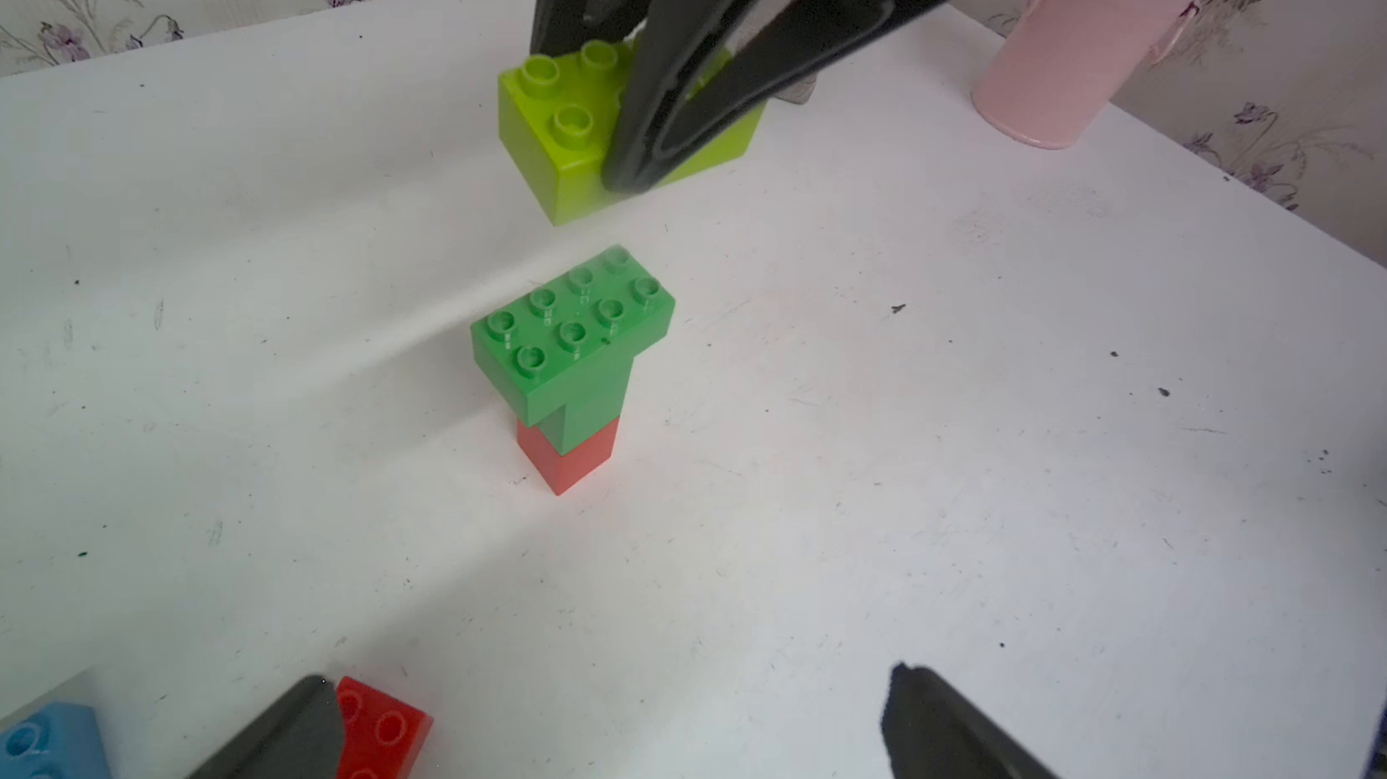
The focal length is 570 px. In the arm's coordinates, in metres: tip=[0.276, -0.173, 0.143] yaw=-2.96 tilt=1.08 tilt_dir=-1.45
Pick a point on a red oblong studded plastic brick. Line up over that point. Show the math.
Red oblong studded plastic brick: pixel (387, 729)
Going straight down, the gripper lands at: (584, 756)
Gap right in the picture ≈ -0.067 m
Gap up in the picture ≈ 0.006 m
Picture right, in the arm's axes = (cos(yaw), sin(yaw)) = (cos(-2.96), sin(-2.96)) = (-0.984, -0.181)
Picture up, in the arm's axes = (-sin(yaw), cos(yaw)) = (0.181, -0.984)
Move = gap right × picture right + gap up × picture up = -0.067 × (-0.984, -0.181) + 0.006 × (0.181, -0.984) = (0.067, 0.006) m
New position = tip + move = (0.276, -0.173) + (0.067, 0.006) = (0.343, -0.167) m
Length of the move = √(0.067² + 0.006²) = 0.067 m
Lined up to begin with (within 0.02 m)? 0.067 ≥ 0.02, so no
